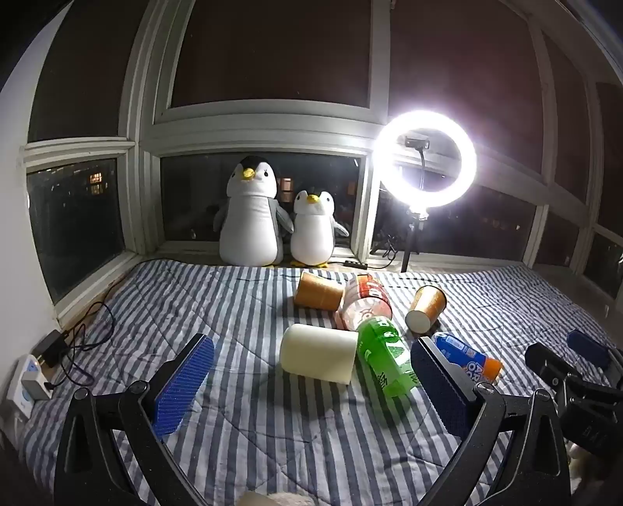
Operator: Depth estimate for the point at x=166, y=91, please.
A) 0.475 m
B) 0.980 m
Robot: A
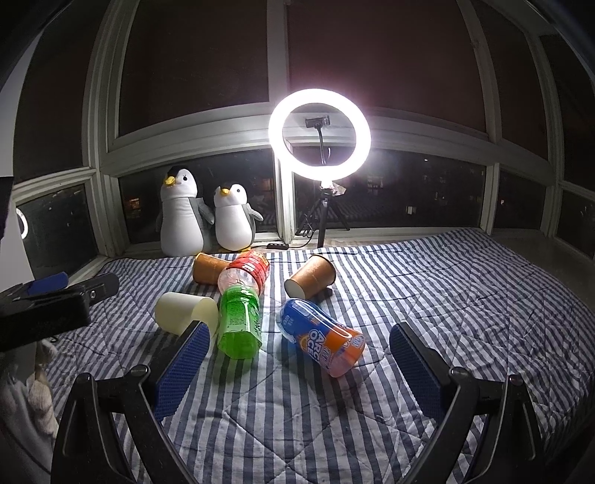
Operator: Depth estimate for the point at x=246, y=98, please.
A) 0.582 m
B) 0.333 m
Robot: A
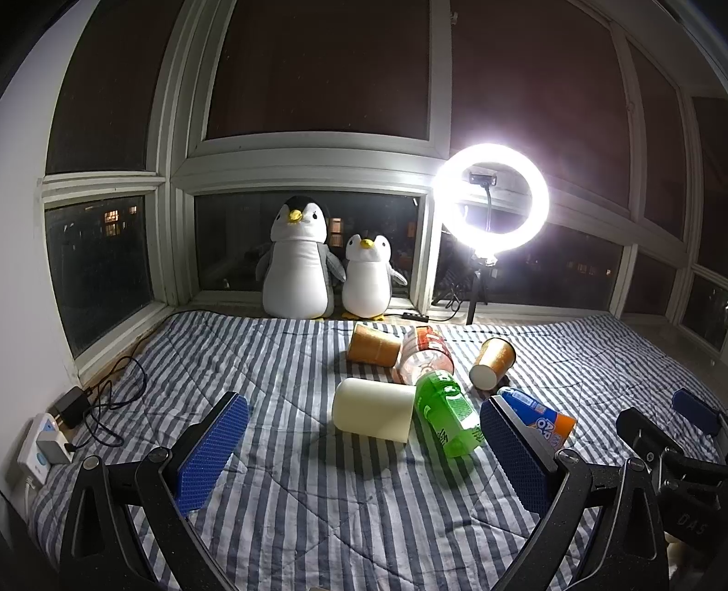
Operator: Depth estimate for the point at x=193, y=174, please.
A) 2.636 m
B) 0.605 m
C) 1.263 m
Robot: B
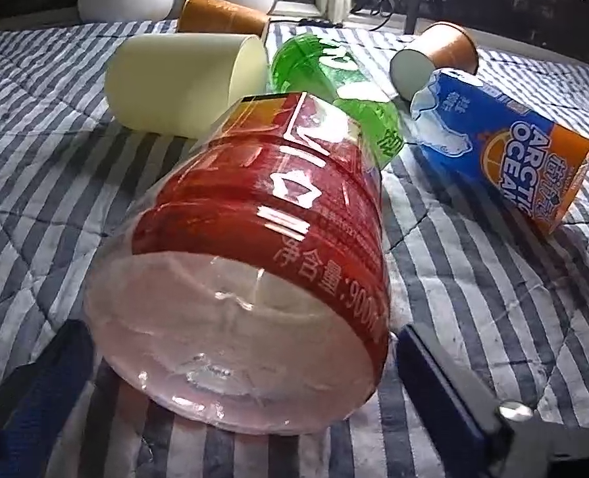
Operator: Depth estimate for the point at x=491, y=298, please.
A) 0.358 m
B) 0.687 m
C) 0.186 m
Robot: C
